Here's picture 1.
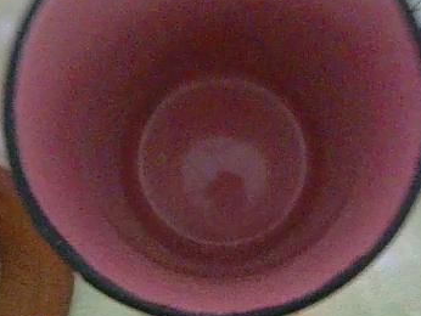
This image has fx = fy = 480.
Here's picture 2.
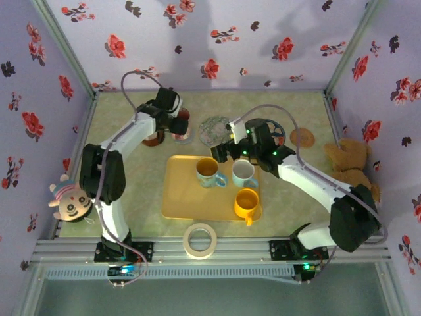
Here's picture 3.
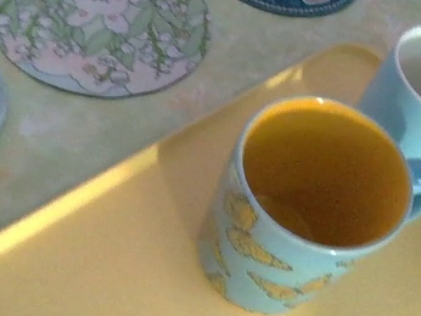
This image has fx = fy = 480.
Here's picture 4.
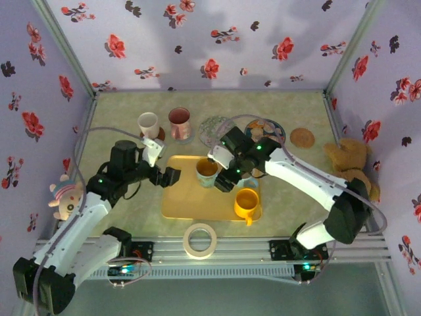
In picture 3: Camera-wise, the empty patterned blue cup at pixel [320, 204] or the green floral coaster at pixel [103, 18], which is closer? empty patterned blue cup
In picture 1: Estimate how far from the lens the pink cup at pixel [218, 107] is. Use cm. 20.6
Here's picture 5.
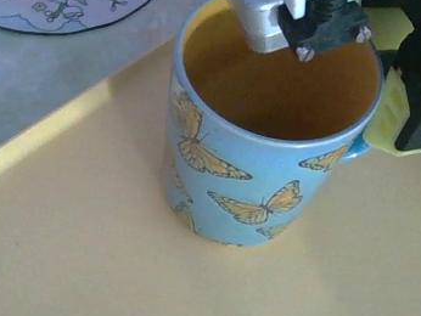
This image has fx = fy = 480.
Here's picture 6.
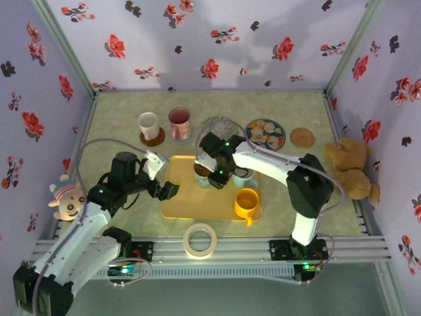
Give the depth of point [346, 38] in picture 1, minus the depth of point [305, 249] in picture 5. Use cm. -16.6
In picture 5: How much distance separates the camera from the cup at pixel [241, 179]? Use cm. 20.5
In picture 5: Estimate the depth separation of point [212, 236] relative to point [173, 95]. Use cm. 5.9
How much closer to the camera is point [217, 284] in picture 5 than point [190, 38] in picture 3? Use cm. 15.3
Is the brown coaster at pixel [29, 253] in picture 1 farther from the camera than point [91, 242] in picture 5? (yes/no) No
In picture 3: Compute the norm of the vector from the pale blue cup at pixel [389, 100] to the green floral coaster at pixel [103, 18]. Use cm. 24.3
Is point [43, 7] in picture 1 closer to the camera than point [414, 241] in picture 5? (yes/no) Yes
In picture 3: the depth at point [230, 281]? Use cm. 26.9
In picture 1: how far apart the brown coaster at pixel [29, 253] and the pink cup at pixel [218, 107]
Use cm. 10.3
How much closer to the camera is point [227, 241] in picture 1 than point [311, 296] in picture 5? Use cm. 6.1
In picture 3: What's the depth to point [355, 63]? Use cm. 42.8
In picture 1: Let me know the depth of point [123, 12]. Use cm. 11.1
